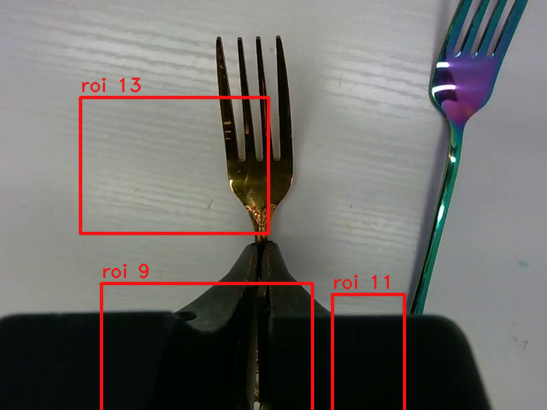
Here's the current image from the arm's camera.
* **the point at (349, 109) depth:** 133 millimeters
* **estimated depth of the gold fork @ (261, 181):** 136 millimeters
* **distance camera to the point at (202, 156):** 142 millimeters
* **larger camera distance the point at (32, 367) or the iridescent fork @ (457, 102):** The iridescent fork @ (457, 102)
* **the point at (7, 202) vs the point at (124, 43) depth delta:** 22 millimeters
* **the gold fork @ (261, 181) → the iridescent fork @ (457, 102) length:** 81 millimeters
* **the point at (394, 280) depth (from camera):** 156 millimeters
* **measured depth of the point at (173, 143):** 140 millimeters
